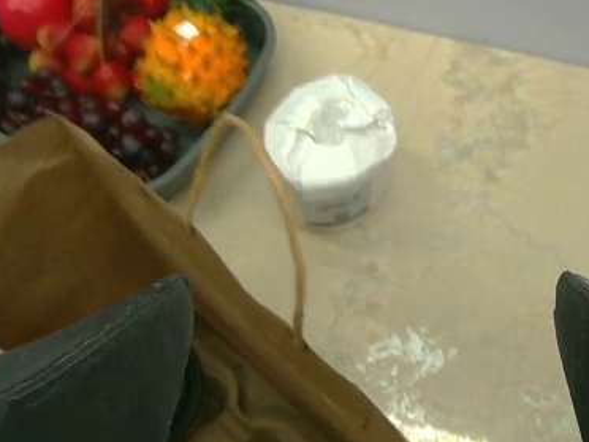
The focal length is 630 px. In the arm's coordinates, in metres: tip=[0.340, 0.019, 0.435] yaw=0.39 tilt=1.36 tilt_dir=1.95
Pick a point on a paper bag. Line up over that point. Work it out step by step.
Paper bag: pixel (43, 233)
Spot straight below the gripper: (363, 390)
Offset right in the image ≈ -0.175 m
Offset up in the image ≈ 0.093 m
Image right, in the arm's axes = (cos(yaw), sin(yaw)) = (cos(0.39), sin(0.39)) = (0.925, 0.380)
Image up, in the arm's axes = (-sin(yaw), cos(yaw)) = (-0.380, 0.925)
Move = offset right * image right + offset up * image up = -0.175 * (0.925, 0.380) + 0.093 * (-0.380, 0.925) = (-0.197, 0.020) m
Goal = tip + move = (0.340, 0.019) + (-0.197, 0.020) = (0.143, 0.039) m
Length of the move = sqrt((-0.197)^2 + 0.020^2) = 0.198 m
Lined up before the move (within 0.02 m)? 0.198 >= 0.02, so no
